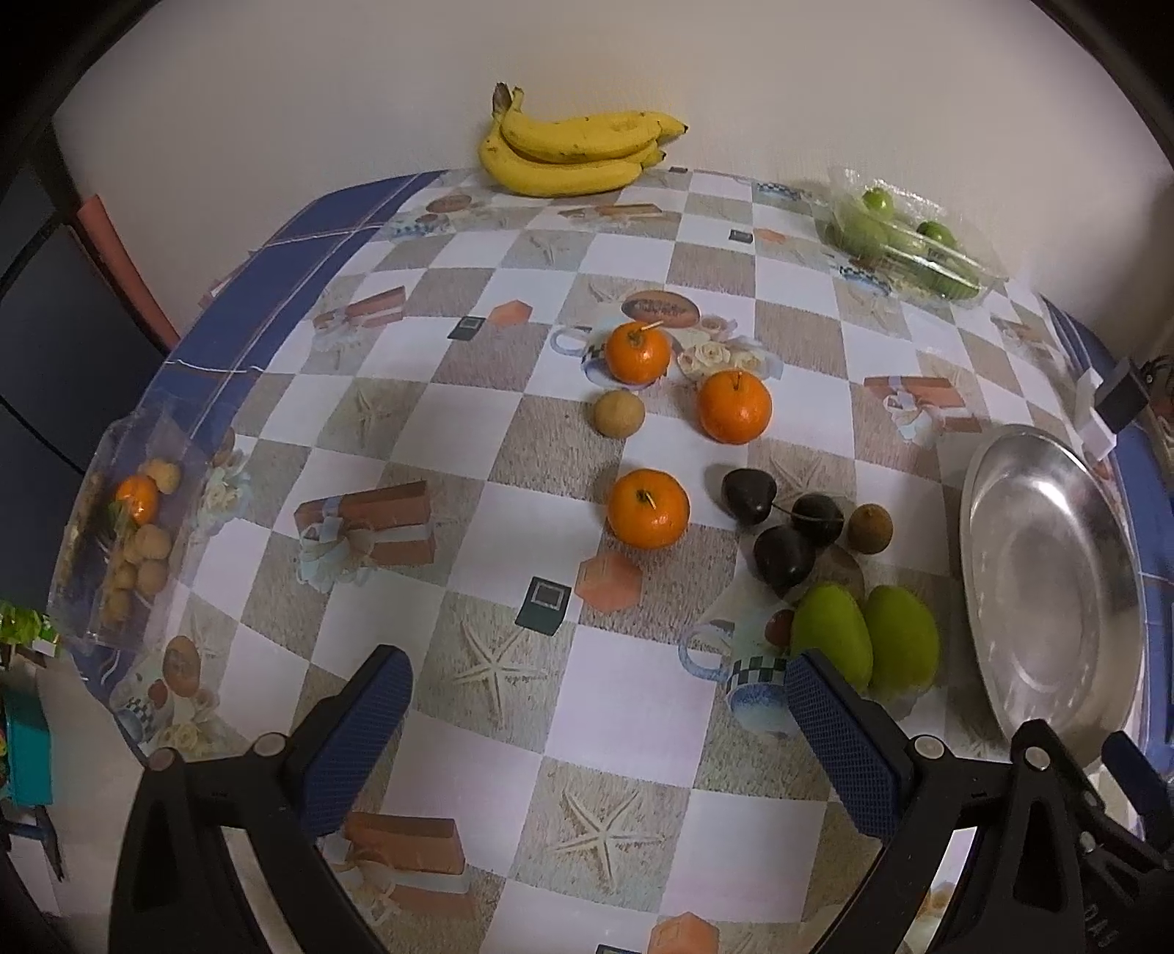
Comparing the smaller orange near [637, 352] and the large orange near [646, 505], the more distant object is the smaller orange.
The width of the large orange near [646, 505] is 3.6 cm.
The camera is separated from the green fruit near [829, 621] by 16.5 cm.
